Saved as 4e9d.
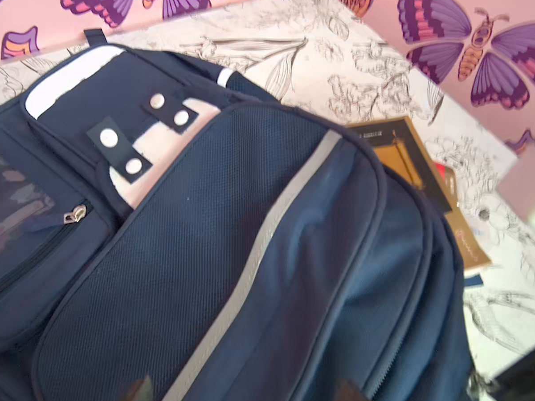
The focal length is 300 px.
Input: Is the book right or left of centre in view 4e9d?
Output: Right
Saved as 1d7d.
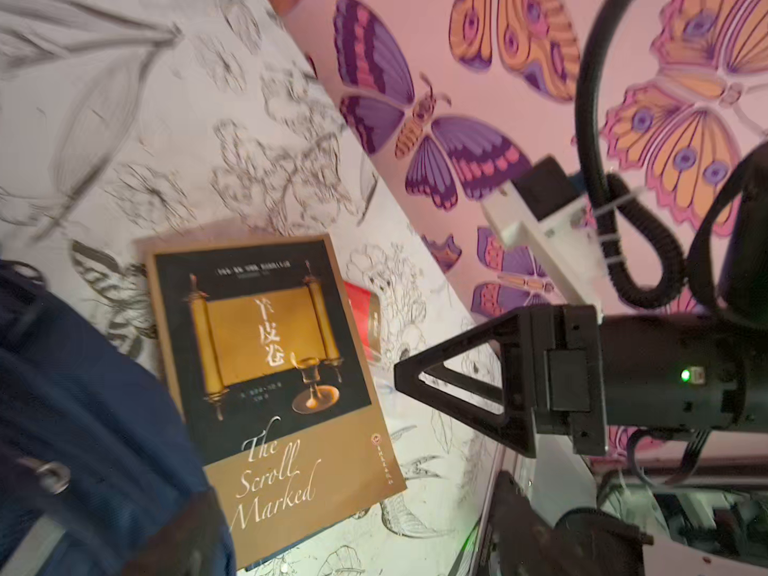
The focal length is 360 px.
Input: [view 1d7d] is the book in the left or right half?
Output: Left
